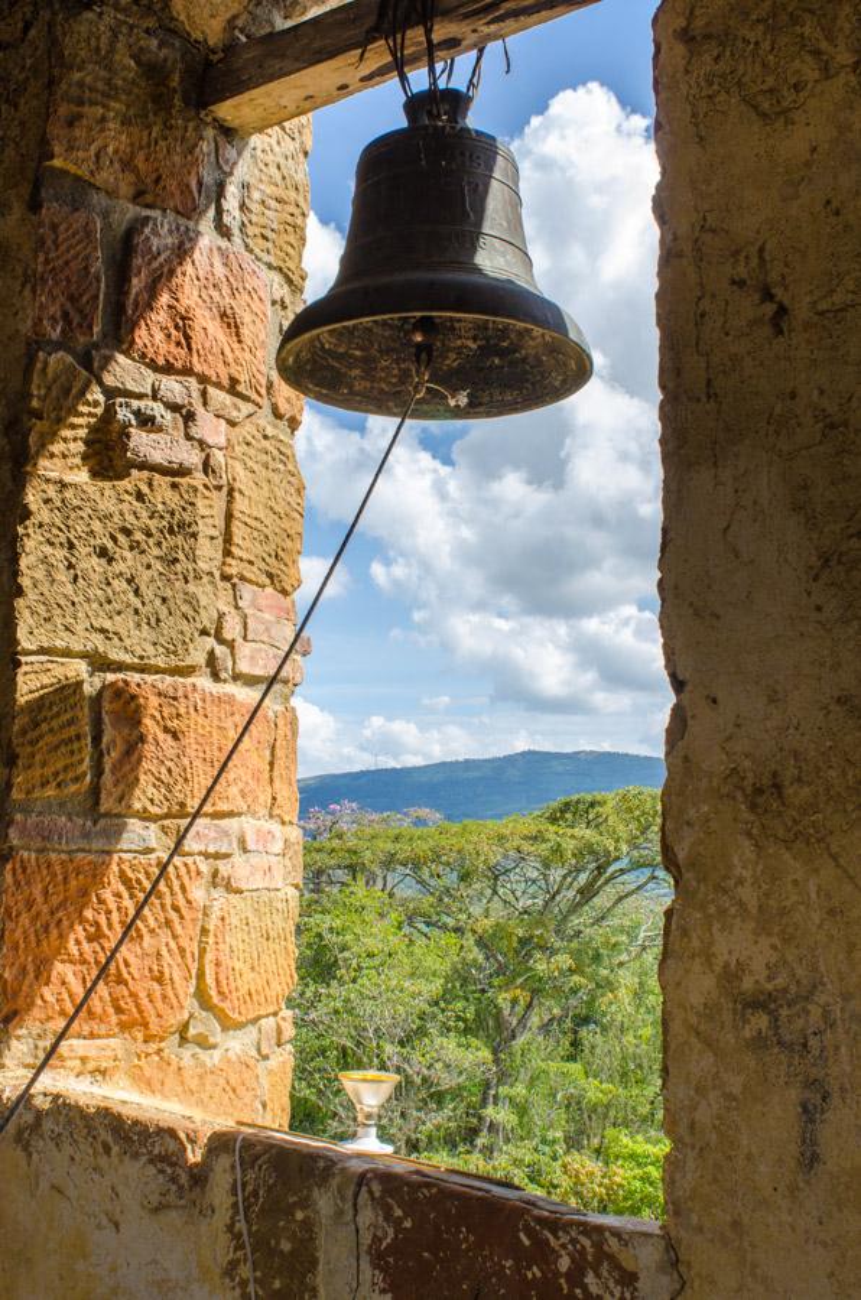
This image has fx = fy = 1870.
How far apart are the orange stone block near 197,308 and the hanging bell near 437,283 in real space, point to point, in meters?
0.58 meters
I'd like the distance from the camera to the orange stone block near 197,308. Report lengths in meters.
3.30 meters
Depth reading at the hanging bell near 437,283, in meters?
2.91 meters
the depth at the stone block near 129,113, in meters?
3.22 meters
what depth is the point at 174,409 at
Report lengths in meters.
3.25 meters
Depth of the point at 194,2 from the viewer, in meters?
3.31 meters
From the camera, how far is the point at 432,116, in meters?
3.07 meters
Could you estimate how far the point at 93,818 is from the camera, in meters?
3.08 meters
